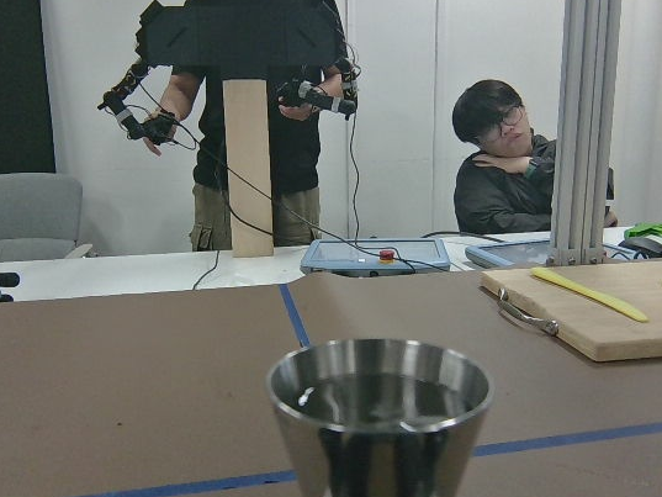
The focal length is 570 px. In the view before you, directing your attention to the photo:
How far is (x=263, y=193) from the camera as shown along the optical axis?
1301mm

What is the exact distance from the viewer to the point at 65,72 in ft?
7.827

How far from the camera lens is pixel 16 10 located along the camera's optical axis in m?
2.210

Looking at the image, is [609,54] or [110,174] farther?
[110,174]

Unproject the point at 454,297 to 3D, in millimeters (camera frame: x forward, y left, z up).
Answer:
(655, -141, -56)

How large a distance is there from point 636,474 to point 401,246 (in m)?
0.937

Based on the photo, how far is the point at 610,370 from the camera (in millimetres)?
463

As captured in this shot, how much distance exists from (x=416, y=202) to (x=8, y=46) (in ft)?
6.064

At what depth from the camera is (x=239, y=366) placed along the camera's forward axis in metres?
0.485

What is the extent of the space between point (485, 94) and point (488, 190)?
0.938 feet

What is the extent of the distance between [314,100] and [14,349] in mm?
990

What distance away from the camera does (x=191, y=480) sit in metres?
0.332

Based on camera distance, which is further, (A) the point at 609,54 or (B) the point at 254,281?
(B) the point at 254,281

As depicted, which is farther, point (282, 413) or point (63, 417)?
point (63, 417)

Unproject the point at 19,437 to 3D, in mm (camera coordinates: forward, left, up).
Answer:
(380, 207, -125)

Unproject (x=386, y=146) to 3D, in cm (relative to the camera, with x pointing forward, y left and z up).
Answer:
(268.2, -26.0, 48.0)

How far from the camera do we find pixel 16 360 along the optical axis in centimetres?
50.6

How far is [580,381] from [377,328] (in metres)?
0.192

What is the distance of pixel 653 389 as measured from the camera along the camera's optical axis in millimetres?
431

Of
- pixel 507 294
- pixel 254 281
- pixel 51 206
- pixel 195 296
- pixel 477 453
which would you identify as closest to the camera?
pixel 477 453

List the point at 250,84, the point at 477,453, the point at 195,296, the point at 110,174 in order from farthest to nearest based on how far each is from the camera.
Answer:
the point at 110,174 → the point at 250,84 → the point at 195,296 → the point at 477,453

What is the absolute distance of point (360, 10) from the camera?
2536 millimetres

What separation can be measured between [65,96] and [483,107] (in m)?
1.739
